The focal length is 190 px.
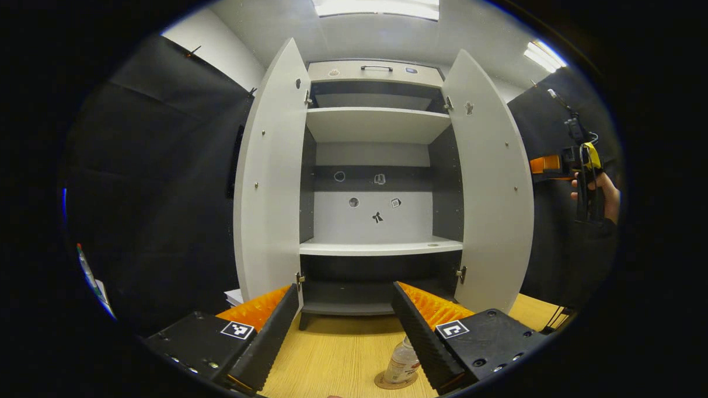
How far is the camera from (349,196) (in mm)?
717

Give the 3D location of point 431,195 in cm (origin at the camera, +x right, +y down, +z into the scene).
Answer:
(31.8, -1.6, 72.5)

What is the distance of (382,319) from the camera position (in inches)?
20.83

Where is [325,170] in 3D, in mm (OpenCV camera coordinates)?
(-110, -130, 723)

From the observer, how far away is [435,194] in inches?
27.26

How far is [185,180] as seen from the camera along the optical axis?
0.533 metres

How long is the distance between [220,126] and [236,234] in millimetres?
877

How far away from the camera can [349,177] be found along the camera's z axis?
0.722m

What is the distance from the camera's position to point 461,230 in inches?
18.90

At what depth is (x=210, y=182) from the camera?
2.223 feet

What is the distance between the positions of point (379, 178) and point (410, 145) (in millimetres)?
218

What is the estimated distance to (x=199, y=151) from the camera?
23.46 inches

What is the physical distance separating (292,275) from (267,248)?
0.478 feet

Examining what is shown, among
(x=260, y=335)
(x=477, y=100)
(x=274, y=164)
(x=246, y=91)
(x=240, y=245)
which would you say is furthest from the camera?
(x=246, y=91)

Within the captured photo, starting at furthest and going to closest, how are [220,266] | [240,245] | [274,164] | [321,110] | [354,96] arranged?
1. [220,266]
2. [354,96]
3. [321,110]
4. [274,164]
5. [240,245]

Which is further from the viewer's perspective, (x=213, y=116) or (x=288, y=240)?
(x=213, y=116)

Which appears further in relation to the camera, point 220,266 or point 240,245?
point 220,266

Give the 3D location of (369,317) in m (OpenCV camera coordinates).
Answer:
(0.063, 0.484, 0.544)

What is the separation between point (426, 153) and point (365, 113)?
36.7 cm

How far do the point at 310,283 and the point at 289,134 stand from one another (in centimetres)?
57.8

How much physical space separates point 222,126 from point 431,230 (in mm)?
1146

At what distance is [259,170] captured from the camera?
0.775ft
